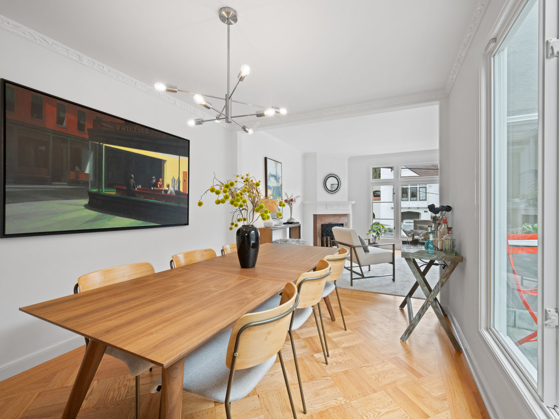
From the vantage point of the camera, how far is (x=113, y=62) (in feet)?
7.92

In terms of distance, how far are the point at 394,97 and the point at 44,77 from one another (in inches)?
134

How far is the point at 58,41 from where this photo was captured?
2123 mm

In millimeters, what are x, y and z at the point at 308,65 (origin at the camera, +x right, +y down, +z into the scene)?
(287, -1370, 2367)

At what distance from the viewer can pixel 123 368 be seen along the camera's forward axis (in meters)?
1.92

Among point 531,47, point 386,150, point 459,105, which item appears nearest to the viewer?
point 531,47

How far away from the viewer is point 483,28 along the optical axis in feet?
5.17

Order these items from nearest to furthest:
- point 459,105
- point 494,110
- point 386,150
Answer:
point 494,110 → point 459,105 → point 386,150

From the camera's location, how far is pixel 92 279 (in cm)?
155

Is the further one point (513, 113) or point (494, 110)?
point (494, 110)

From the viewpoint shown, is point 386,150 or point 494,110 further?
point 386,150

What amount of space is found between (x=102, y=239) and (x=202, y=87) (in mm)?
1879

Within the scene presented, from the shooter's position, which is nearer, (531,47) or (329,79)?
(531,47)

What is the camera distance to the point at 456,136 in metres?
2.28

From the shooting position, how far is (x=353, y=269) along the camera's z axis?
4.47 m

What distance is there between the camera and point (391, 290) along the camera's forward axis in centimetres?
343

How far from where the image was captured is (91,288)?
1526 millimetres

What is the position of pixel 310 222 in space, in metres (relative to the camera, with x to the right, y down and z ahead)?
(0.84, 0.35, 6.51)

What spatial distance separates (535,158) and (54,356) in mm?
3398

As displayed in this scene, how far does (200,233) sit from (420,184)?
5.73 m

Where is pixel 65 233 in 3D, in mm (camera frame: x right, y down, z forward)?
(-1744, 199, 2148)

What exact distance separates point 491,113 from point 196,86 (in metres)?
2.73

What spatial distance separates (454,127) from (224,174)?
300cm
